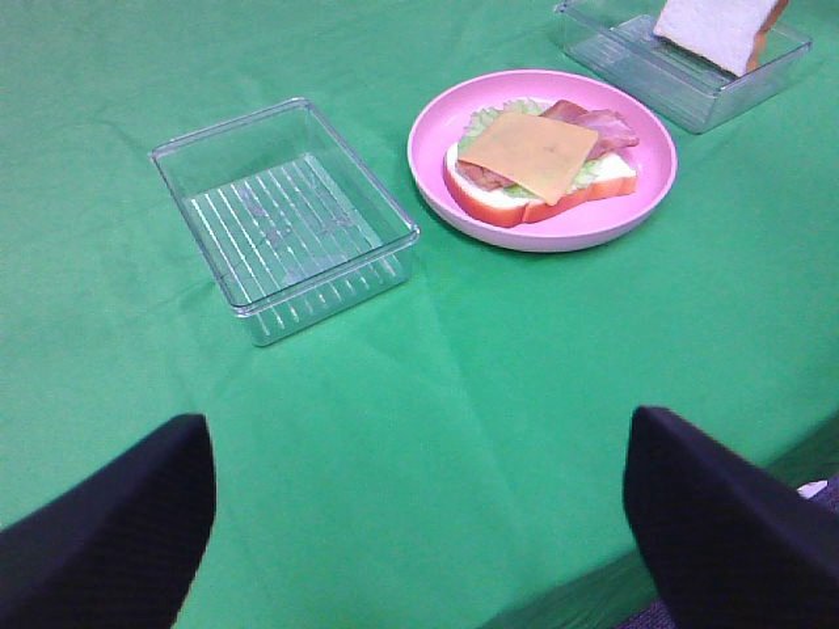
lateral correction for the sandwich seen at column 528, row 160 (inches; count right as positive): +4
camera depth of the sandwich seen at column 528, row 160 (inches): 20
